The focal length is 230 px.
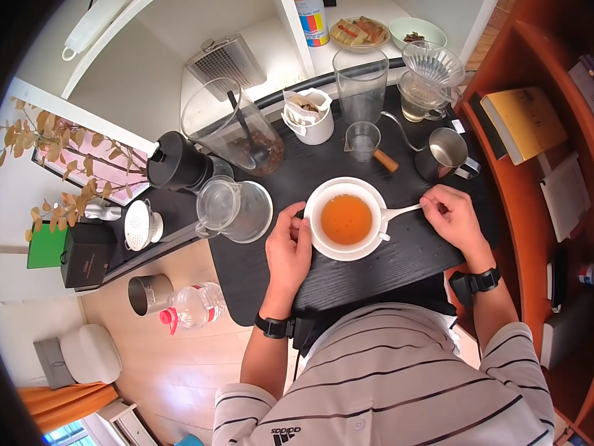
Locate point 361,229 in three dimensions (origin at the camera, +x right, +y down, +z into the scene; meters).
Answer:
(0.106, 0.010, 0.363)

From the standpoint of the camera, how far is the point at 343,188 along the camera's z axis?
336mm

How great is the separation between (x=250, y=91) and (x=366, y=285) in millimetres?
480

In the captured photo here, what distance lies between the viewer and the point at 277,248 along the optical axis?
352 millimetres

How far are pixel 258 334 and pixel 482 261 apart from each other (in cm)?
40.6

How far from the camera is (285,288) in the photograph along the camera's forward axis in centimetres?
35.7

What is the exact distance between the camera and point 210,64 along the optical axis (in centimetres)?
34.5

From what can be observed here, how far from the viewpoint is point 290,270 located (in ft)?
1.167

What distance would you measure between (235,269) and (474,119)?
680 mm

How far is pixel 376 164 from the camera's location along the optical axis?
1.385 feet

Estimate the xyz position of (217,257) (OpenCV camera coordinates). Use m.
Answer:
(-0.171, 0.071, 0.463)

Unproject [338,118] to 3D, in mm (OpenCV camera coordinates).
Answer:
(79, -211, 421)

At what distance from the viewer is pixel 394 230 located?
0.378 metres

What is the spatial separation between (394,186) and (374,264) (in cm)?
14.8

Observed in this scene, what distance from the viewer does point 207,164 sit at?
0.382 m

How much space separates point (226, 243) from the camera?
1.482ft

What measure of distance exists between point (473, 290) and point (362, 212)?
0.250 meters

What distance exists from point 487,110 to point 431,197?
0.308 metres
